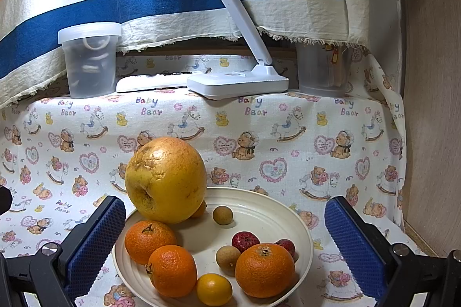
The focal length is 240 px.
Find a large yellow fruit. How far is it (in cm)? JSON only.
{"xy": [165, 175], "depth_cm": 21.2}
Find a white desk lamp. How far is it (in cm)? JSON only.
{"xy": [263, 79], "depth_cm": 30.9}
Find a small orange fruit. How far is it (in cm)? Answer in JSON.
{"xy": [146, 236], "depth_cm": 19.6}
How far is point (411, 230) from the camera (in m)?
0.236
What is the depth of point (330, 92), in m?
0.313
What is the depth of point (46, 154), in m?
0.317
